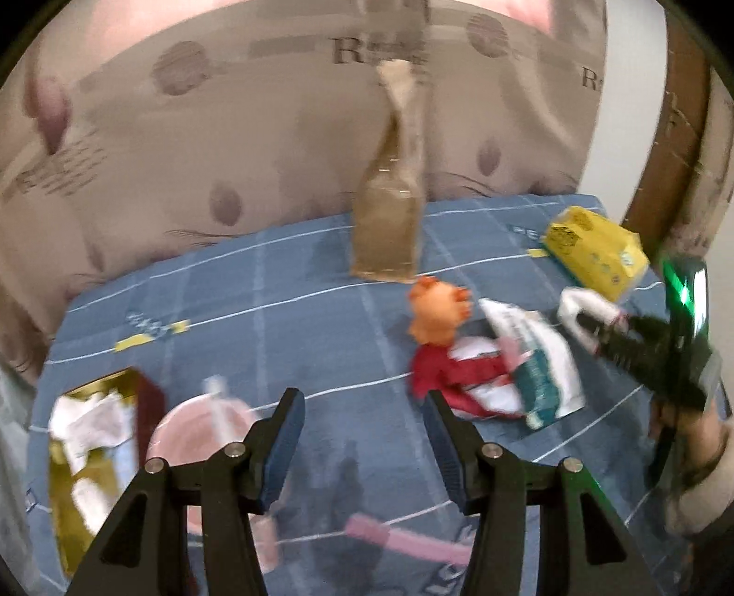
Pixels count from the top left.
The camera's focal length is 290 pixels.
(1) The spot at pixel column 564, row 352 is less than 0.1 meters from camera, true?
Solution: Nope
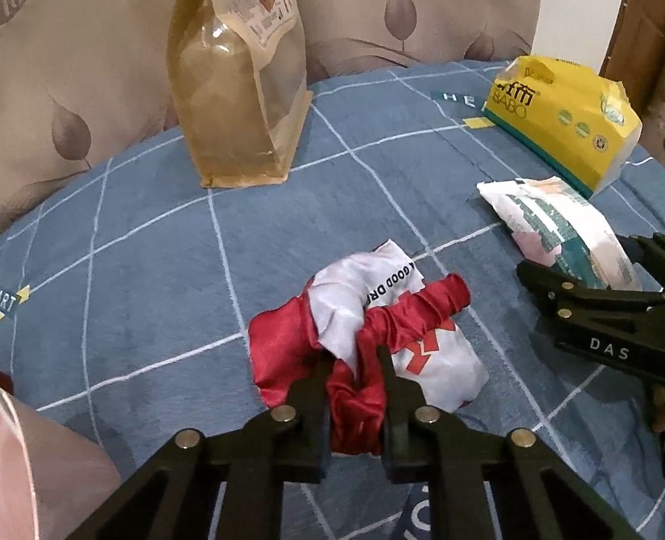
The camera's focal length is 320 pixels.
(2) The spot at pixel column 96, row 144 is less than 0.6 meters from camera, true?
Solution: Yep
